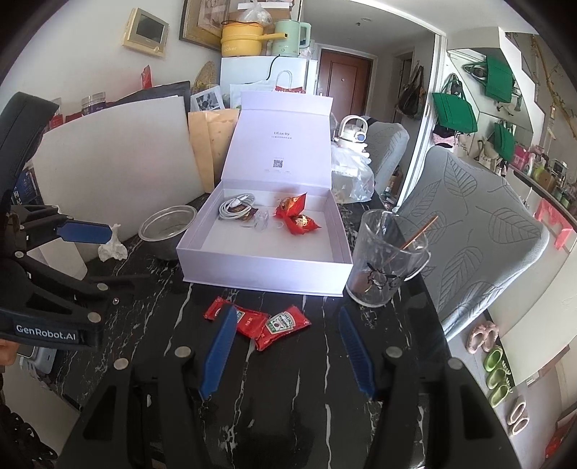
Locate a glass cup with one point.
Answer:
(386,260)

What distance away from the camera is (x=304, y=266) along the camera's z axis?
0.26m

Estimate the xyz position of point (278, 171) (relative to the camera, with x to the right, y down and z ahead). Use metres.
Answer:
(-0.016, -0.159, 0.433)

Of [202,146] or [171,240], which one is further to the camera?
[202,146]

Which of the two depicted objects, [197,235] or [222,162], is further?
[222,162]

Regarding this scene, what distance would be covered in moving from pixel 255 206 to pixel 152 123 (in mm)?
283

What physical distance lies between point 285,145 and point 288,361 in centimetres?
41.9

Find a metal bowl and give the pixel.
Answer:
[166, 231]

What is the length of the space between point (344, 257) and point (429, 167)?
46.7cm

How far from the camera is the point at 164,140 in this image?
36.2 cm

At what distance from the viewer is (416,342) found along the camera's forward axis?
0.24m

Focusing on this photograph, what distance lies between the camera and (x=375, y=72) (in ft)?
8.84

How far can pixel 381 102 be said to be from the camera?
2.77 m

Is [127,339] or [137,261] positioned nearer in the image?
[127,339]

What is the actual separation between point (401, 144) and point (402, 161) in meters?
1.72

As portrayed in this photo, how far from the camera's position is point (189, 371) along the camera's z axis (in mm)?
69

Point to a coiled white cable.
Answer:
[236,207]

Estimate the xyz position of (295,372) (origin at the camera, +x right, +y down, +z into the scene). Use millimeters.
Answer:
(10, 131, 211)

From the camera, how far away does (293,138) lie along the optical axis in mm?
457

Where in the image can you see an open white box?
(263, 278)

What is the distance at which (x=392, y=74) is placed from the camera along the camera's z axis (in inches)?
89.15
